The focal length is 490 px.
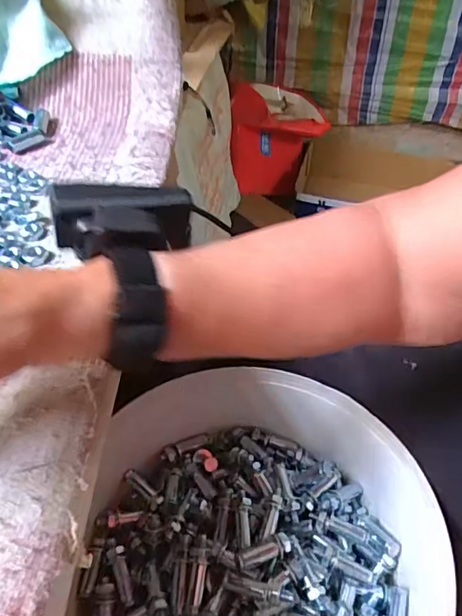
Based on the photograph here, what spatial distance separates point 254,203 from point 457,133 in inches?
28.17

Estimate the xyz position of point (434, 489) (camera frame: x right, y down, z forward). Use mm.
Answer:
(167, 148, 393)

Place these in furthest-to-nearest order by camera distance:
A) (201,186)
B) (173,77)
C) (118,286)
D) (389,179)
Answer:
(389,179), (201,186), (173,77), (118,286)

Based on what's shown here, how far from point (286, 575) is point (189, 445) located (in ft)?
0.547

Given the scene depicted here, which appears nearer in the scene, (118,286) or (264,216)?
(118,286)

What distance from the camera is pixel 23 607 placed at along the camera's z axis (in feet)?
0.680

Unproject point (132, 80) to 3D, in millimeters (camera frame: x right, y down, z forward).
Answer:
(-106, -247, 532)

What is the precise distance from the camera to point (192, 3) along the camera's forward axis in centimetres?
88.8

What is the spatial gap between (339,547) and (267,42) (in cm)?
119.2

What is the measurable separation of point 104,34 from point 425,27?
1.021 metres

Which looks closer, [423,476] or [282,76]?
[423,476]

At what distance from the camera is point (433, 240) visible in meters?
0.245

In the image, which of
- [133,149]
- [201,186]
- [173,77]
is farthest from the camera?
[201,186]

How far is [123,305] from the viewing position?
218mm

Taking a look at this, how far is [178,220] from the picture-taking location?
257mm

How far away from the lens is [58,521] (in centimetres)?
23.2

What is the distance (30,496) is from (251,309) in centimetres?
13.7

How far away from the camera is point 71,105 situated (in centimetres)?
52.3

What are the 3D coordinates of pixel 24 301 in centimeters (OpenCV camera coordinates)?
(-8.4, -0.3, 20.1)

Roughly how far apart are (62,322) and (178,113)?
15.28 inches

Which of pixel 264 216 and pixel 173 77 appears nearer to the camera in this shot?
pixel 173 77

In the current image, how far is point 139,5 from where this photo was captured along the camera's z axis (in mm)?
522

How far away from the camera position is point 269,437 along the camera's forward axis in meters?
0.530
